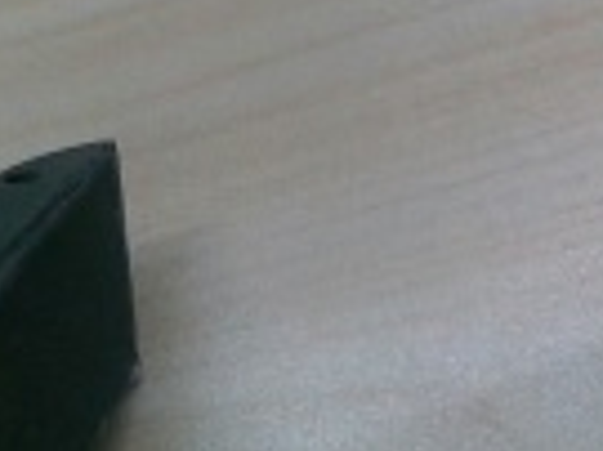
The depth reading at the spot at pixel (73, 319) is 3.2 in.
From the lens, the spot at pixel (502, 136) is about 4.5 in away.
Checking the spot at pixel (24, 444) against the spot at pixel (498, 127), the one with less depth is the spot at pixel (24, 444).
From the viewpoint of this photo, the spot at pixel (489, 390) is 4.0 in away.
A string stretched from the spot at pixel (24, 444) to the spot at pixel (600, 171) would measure 2.7 in.
